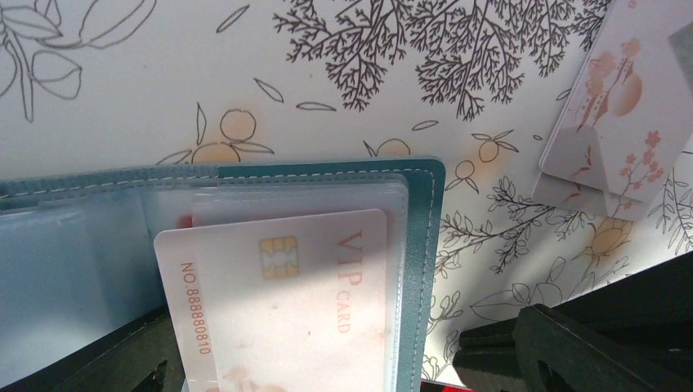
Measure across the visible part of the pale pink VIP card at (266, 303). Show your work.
Physical size ≈ 5.5 cm
Edge pixels: (169, 307), (385, 299)
Size in the image = √((385 - 169)² + (307 - 299)²) = 216 px
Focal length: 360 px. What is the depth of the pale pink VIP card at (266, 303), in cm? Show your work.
Depth = focal length × physical size / size in the image = 360 × 5.5 / 216 = 9.2 cm
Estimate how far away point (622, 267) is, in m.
0.138
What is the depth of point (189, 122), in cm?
8.3
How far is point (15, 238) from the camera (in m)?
0.077
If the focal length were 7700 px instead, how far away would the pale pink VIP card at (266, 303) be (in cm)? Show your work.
Depth = focal length × physical size / size in the image = 7700 × 5.5 / 216 = 196.1 cm
